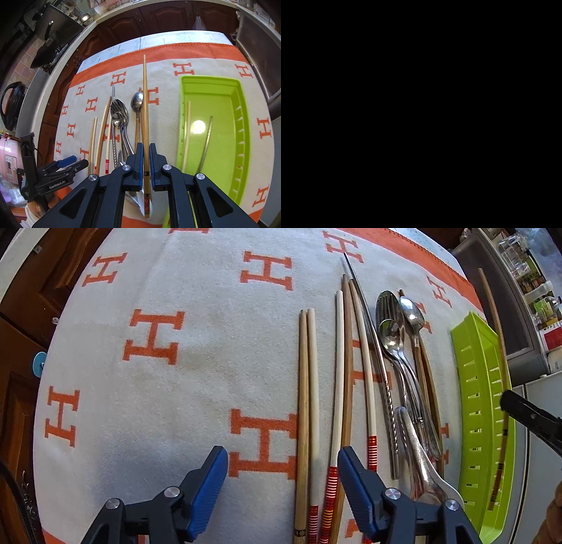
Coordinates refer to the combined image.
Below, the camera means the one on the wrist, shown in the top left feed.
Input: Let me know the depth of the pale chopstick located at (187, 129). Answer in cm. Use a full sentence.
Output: The pale chopstick located at (187, 129) lies at roughly 17.5 cm from the camera.
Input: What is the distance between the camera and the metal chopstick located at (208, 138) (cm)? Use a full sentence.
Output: Seen from the camera, the metal chopstick located at (208, 138) lies at a depth of 16.0 cm.
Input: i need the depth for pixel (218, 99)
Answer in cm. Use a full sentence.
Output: Pixel (218, 99) sits 17.3 cm from the camera.
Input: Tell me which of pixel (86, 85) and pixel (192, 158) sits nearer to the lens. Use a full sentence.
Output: From the camera's viewpoint, the closer of pixel (86, 85) and pixel (192, 158) is pixel (192, 158).
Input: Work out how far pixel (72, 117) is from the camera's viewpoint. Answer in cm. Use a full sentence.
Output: The depth at pixel (72, 117) is 30.6 cm.
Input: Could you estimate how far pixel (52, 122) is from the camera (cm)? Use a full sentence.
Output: Looking through the camera, pixel (52, 122) is about 38.4 cm away.
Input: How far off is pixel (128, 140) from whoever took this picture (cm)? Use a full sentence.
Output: The z-distance from the camera to pixel (128, 140) is 21.3 cm.
